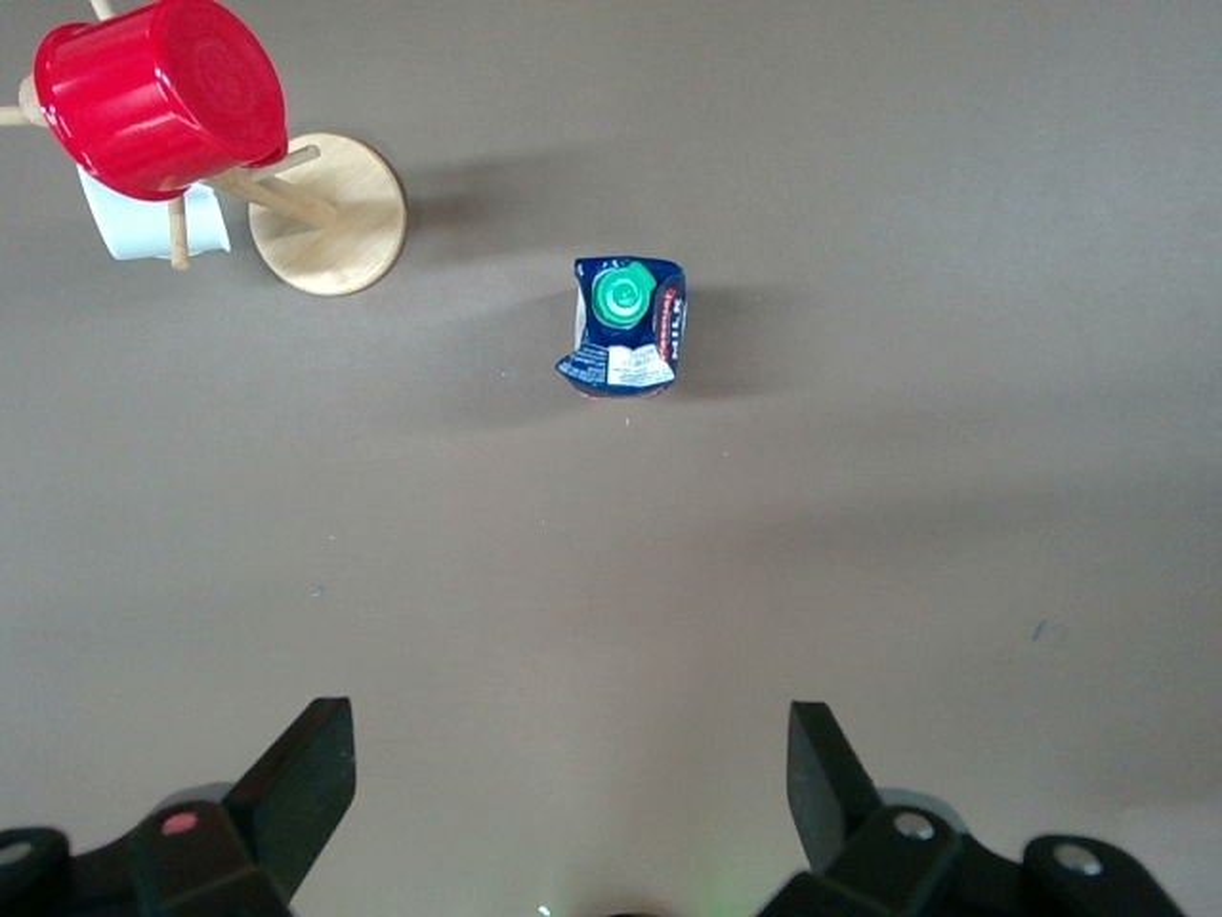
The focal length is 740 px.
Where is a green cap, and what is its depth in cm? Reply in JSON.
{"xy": [621, 287], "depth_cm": 40.7}
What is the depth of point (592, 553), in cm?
63.6
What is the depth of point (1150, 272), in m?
0.579
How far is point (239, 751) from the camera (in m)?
0.682
